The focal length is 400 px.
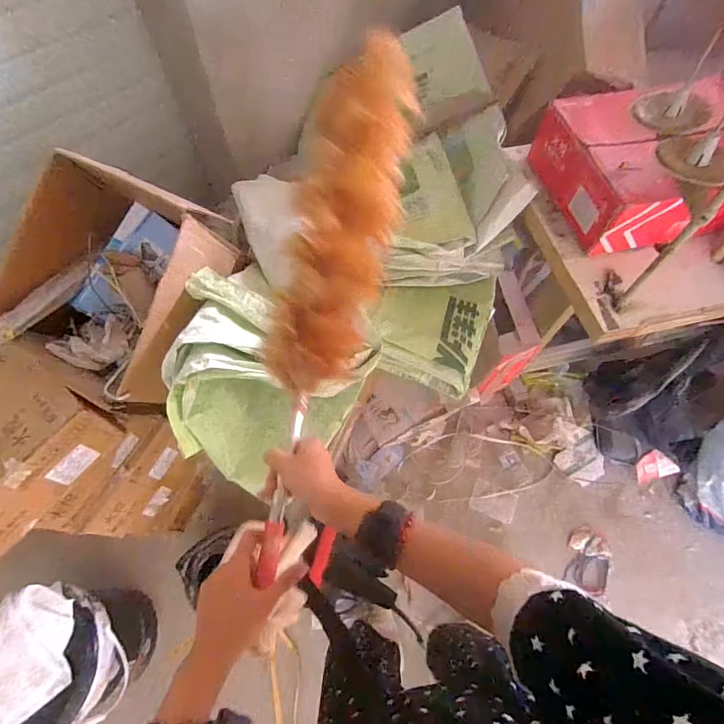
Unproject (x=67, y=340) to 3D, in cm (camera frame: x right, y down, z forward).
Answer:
(-63.1, -4.6, 86.4)

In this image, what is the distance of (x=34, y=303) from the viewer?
2.783 feet

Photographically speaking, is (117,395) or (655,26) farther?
(655,26)

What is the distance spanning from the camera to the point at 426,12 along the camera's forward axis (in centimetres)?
125.8

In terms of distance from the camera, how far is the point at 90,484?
0.86m

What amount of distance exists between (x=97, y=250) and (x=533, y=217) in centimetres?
99.5

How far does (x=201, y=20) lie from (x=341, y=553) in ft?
4.16

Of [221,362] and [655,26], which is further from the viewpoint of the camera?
[655,26]

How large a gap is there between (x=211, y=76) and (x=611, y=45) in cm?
112.5

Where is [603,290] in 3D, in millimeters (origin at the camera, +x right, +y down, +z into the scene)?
(477, -142, 797)

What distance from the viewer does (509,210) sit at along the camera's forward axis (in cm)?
88.7

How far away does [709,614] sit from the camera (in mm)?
1170

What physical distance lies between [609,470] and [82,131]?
203.3 cm

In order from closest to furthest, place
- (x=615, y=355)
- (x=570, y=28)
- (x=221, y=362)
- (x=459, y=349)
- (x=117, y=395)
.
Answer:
(x=221, y=362) → (x=117, y=395) → (x=459, y=349) → (x=570, y=28) → (x=615, y=355)

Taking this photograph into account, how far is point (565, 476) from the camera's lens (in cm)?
136.9

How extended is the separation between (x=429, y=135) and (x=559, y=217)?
0.62 metres

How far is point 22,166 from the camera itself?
1230 millimetres

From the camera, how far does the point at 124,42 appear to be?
3.887 ft

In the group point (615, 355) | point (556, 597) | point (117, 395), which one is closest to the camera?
point (556, 597)

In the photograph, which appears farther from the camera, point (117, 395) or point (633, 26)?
point (633, 26)

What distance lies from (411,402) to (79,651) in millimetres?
936

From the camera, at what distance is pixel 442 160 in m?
1.19

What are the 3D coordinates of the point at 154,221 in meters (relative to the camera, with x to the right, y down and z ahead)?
(-0.494, -0.334, 0.961)
